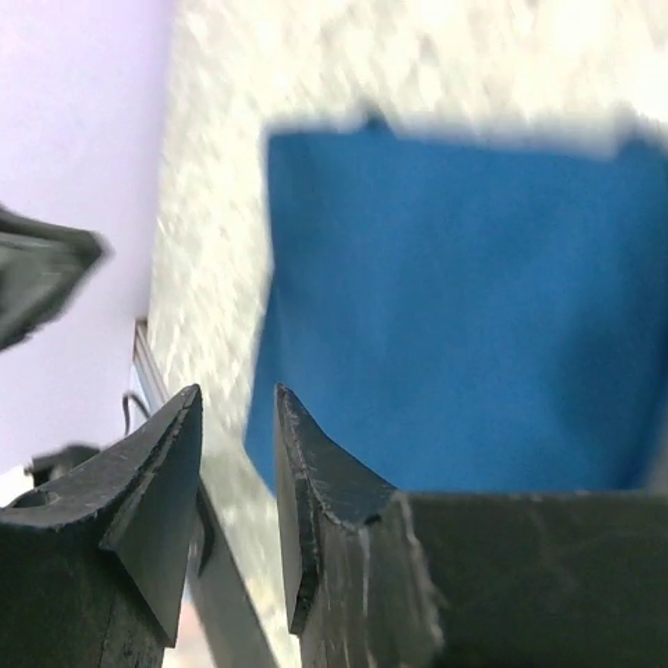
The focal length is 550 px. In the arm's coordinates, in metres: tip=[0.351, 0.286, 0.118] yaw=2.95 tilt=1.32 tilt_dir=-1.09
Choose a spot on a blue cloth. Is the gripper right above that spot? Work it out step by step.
Blue cloth: at (475, 320)
Going straight down, the gripper lands at: (493, 385)
Gap right in the image: about -0.007 m
Gap up in the image: about 0.021 m
Image right, in the arm's axes = (cos(yaw), sin(yaw)) = (cos(2.95), sin(2.95)) = (-0.982, 0.190)
Image up, in the arm's axes = (-sin(yaw), cos(yaw)) = (-0.190, -0.982)
Move = gap right * image right + gap up * image up = -0.007 * (-0.982, 0.190) + 0.021 * (-0.190, -0.982) = (0.003, -0.022) m
Goal = tip + move = (0.351, 0.286) + (0.003, -0.022) = (0.354, 0.264) m
Distance to move = sqrt(0.003^2 + (-0.022)^2) = 0.022 m
Lined up (within 0.02 m)? 0.022 >= 0.02, so no
